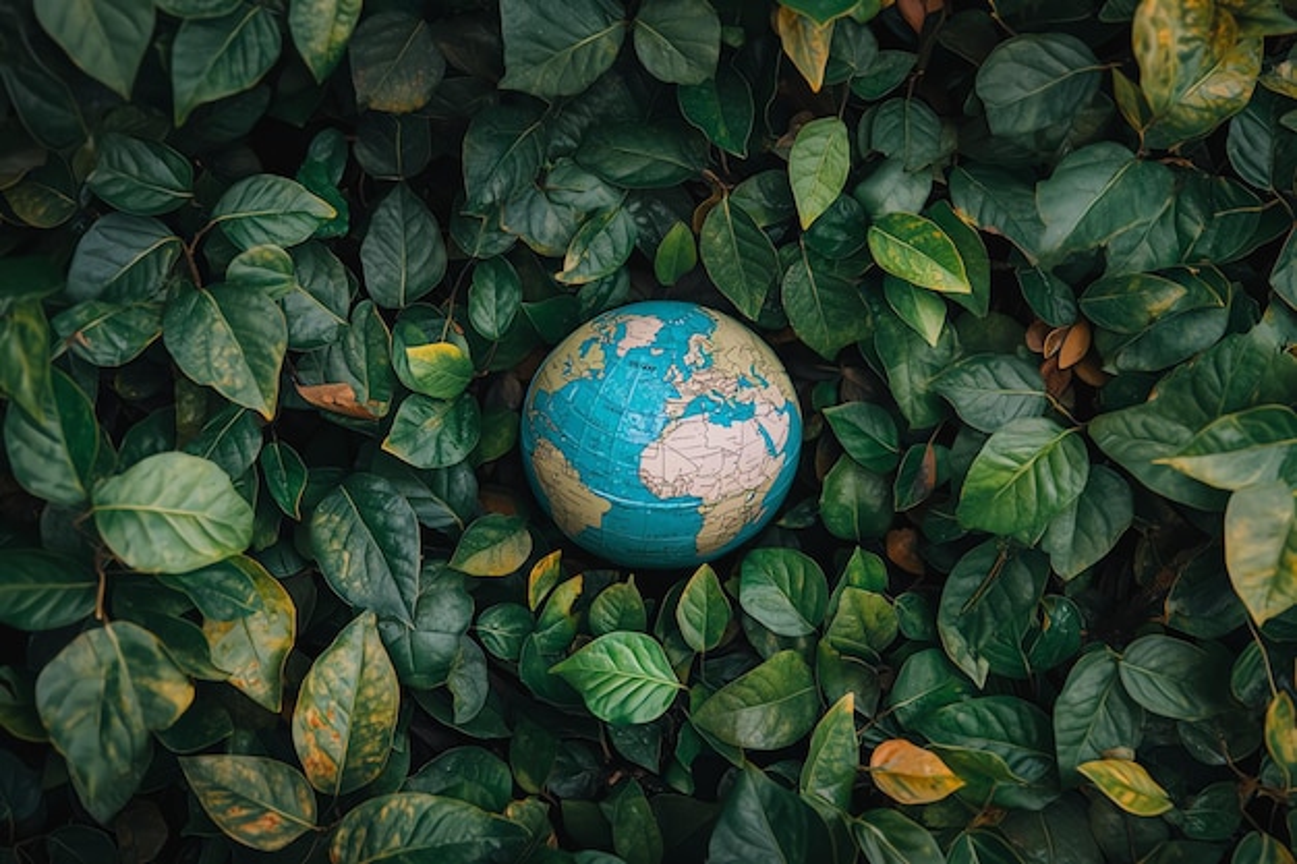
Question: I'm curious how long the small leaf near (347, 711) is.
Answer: About 73 mm.

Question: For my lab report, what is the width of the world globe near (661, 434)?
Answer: About 110 mm.

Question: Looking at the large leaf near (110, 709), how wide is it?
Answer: About 52 mm.

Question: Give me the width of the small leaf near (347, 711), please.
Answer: About 39 mm.

